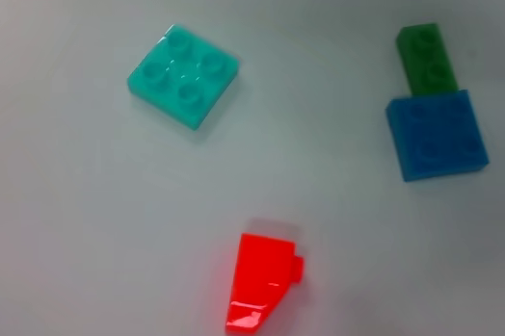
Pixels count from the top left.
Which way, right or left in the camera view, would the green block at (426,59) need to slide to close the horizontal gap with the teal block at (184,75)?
left
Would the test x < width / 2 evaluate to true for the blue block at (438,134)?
no
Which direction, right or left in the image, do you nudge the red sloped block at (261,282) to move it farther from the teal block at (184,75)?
right
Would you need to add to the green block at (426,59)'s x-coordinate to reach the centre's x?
no
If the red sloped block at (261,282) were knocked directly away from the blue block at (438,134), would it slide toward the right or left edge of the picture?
left
